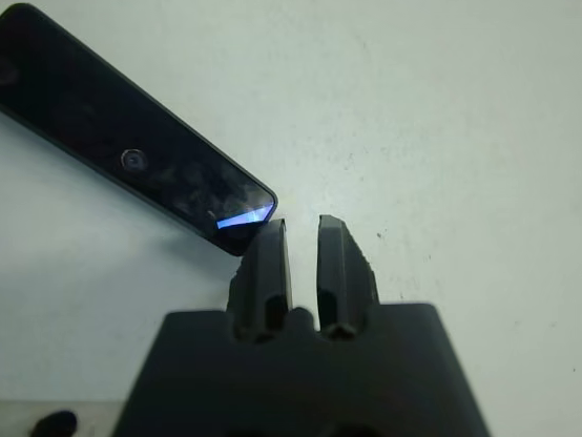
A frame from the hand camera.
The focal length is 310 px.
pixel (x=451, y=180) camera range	7in
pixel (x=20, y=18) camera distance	3in
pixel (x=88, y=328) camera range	4in
